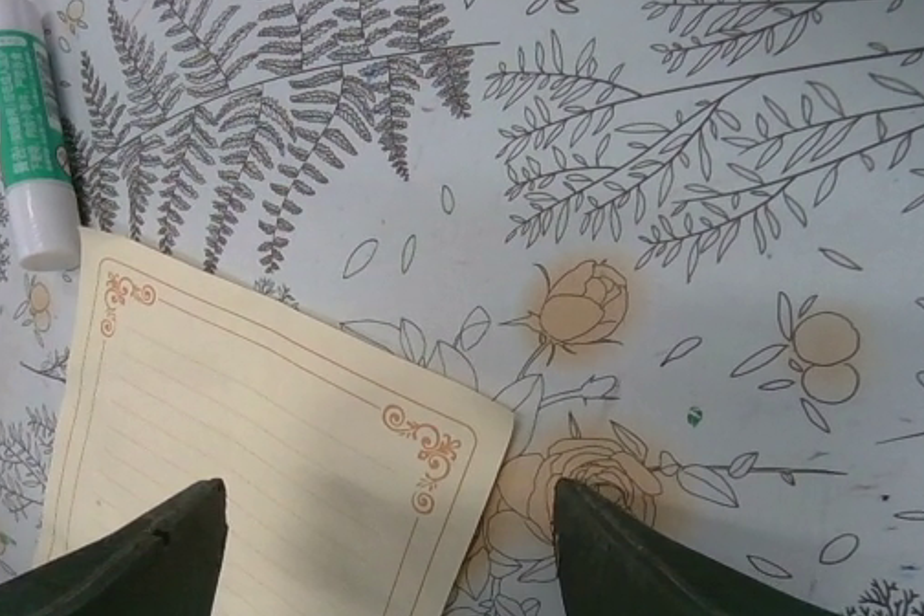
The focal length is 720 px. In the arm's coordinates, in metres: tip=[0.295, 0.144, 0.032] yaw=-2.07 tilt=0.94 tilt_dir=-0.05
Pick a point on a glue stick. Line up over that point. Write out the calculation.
Glue stick: pixel (4, 21)
Going straight down, the gripper lands at: (436, 482)
Offset right in the picture: about -0.138 m
Offset up in the picture: about 0.131 m
Picture right, in the arm's axes = (cos(yaw), sin(yaw)) = (cos(-2.07), sin(-2.07)) = (-0.479, -0.878)
Picture up, in the arm's axes = (-sin(yaw), cos(yaw)) = (0.878, -0.479)
Move = offset right * picture right + offset up * picture up = -0.138 * (-0.479, -0.878) + 0.131 * (0.878, -0.479) = (0.181, 0.058) m
Goal = tip + move = (0.295, 0.144) + (0.181, 0.058) = (0.476, 0.202) m
Distance to move = sqrt(0.181^2 + 0.058^2) = 0.190 m
Lined up to begin with (within 0.02 m)? 0.190 >= 0.02, so no
